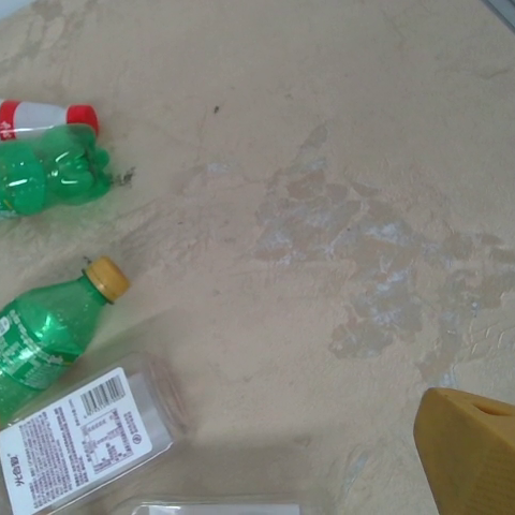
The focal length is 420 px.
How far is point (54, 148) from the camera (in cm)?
31.0
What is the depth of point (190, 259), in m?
0.314
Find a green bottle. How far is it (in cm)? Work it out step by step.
Location: (13, 179)
Opposite edges: (5, 143), (21, 215)
Span in the image = √((21 − 5)² + (215 − 143)²) = 74 px
Actual span ≈ 5.6 cm
Distance = focal length × actual span / span in the image = 420 × 5.6 / 74 = 31.8 cm
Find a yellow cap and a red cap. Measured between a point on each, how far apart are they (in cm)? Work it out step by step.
Yellow cap: at (105, 276), depth ≈ 27.9 cm
Red cap: at (79, 113), depth ≈ 35.2 cm
Offset across the image ≈ 13.8 cm
Depth offset = 35.2 − 27.9 = 7.3 cm
Distance = √(offset across the image² + depth offset²) = √(13.8² + 7.3²) = 15.6 cm
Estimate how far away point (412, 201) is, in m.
0.285
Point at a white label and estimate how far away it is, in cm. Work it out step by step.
Location: (74, 442)
Opposite edges: (5, 478), (136, 409)
Span in the image = √((136 − 5)² + (478 − 409)²) = 148 px
Actual span ≈ 9.0 cm
Distance = focal length × actual span / span in the image = 420 × 9.0 / 148 = 25.5 cm
